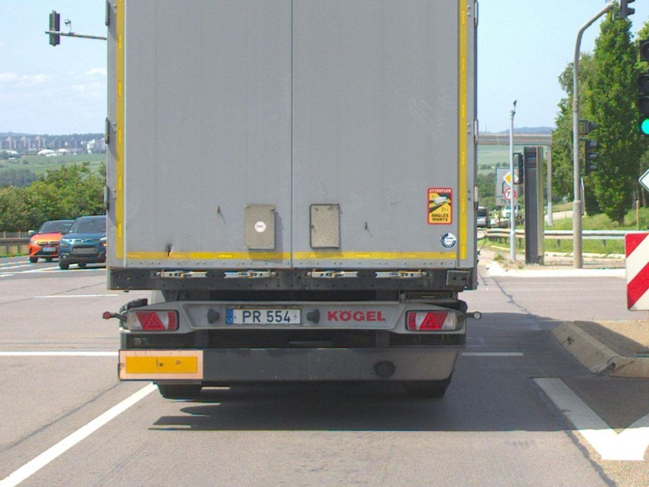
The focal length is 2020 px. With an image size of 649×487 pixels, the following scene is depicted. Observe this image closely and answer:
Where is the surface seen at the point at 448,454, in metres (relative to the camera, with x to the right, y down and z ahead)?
(0.80, 1.35, 12.97)

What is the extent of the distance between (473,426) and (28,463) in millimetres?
3092

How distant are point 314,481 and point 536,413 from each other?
4.46 meters

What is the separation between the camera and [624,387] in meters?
17.8

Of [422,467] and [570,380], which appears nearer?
[422,467]

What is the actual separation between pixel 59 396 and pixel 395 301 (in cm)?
296

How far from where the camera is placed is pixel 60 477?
11630 millimetres

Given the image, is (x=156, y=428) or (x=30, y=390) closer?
(x=156, y=428)

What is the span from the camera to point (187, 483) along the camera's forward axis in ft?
37.2

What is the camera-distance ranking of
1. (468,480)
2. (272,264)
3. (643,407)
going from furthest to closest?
(643,407), (272,264), (468,480)

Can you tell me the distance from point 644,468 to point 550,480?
886 millimetres

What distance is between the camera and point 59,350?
22.1m

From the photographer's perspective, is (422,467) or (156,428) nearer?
(422,467)

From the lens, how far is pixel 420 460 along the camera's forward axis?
1296 cm

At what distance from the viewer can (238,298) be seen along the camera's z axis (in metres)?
15.9

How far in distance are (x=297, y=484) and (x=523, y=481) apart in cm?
128

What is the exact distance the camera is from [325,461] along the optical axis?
41.3ft

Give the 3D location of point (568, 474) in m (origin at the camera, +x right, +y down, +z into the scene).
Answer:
(1.43, 1.34, 11.75)

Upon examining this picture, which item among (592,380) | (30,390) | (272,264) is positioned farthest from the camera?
(592,380)

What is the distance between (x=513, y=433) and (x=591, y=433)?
54 centimetres

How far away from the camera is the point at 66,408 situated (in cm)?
1569

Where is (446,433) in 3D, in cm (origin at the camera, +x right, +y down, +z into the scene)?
(84, 129, 1378)

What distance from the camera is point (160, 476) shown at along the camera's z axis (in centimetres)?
1176
